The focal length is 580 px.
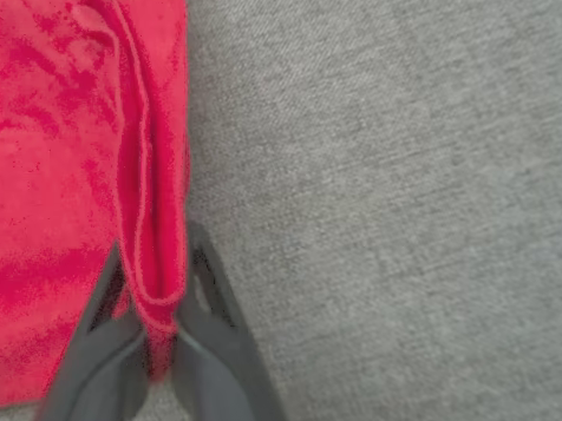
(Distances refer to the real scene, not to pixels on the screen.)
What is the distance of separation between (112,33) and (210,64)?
0.080ft

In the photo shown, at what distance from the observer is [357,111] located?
5.06 inches

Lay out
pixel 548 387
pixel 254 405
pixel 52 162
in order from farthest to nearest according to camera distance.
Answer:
pixel 52 162
pixel 548 387
pixel 254 405

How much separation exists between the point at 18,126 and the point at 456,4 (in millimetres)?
104

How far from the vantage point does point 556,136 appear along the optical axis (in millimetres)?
120

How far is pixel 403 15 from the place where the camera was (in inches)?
5.31

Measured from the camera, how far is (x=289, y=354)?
11.4cm

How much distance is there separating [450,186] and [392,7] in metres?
0.044

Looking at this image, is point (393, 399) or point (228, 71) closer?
point (393, 399)

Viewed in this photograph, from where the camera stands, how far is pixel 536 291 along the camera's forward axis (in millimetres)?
111

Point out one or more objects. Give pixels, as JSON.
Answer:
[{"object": "red hem", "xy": [156, 191]}]

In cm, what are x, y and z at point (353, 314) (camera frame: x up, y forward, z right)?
(-1.9, 11.5, 1.3)

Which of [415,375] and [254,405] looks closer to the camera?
[254,405]

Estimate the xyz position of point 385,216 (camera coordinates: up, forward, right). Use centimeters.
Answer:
(-0.1, 12.0, 1.9)

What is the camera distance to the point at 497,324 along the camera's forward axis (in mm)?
111

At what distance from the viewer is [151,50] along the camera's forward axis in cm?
13.1

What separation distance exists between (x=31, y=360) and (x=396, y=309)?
7.4 centimetres

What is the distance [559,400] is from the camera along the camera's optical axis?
105mm
